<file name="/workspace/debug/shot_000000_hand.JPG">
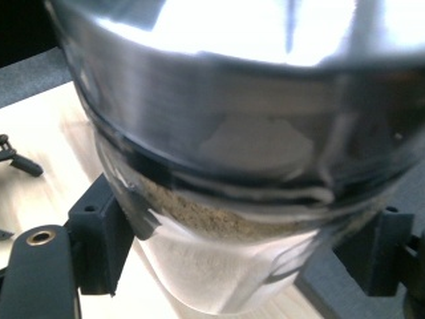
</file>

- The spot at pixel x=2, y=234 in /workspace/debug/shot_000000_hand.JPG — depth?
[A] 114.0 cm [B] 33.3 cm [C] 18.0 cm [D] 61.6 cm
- B
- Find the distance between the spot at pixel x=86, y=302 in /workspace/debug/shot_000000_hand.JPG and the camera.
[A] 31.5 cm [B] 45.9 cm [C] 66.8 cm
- A
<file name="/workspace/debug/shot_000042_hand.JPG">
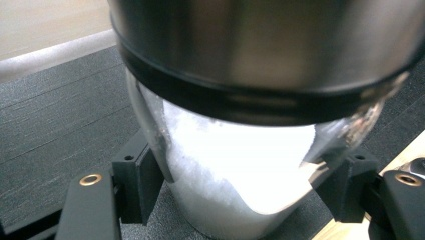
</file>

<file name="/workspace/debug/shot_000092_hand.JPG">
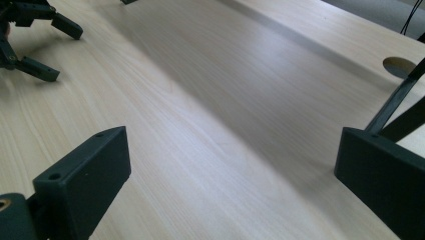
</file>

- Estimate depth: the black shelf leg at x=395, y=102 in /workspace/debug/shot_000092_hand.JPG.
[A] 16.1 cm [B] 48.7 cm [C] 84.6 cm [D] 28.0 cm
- D
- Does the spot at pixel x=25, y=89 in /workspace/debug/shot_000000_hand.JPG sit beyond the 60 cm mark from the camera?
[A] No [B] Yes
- B
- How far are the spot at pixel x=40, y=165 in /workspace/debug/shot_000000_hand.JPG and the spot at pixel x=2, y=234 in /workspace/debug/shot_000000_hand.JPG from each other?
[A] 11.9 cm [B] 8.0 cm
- A
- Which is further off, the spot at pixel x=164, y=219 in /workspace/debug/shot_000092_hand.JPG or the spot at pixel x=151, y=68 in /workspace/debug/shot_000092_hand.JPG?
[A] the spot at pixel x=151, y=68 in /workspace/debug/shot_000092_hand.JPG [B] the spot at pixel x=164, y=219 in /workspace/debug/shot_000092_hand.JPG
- A
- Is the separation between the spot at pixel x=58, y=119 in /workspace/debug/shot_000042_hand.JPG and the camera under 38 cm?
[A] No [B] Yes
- B
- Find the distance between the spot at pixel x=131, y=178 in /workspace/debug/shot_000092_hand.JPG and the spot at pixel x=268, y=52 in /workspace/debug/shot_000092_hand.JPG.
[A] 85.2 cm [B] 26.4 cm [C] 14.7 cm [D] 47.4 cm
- B
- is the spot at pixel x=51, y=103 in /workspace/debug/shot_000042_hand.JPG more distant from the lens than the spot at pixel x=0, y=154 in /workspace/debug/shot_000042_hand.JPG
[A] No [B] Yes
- B
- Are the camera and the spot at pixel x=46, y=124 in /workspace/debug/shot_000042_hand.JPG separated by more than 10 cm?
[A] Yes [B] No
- A
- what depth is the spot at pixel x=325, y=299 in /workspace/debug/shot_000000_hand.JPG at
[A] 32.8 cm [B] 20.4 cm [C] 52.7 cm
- A
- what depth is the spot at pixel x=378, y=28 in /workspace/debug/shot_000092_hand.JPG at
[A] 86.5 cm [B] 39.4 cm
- B
